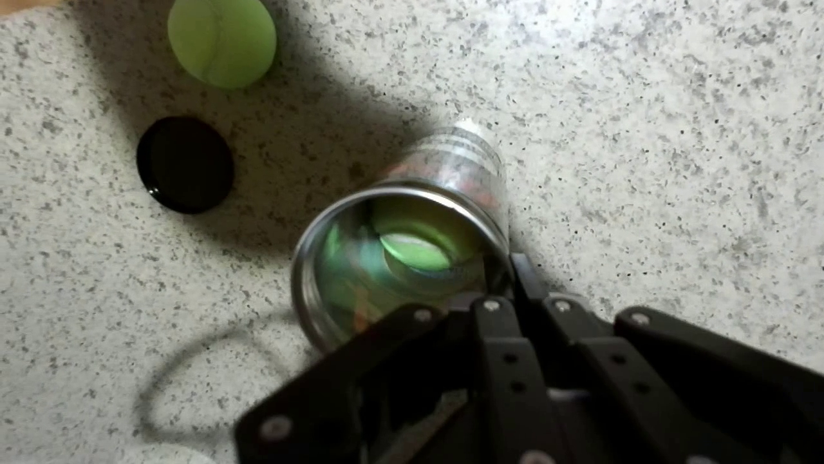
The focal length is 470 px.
Question: I'm about to grab the black disc. How wide is it? No need to be exact.
Answer: around 3 inches

Question: What distance separates the green tennis ball from the camera? No need to be exact.
Answer: around 12 inches

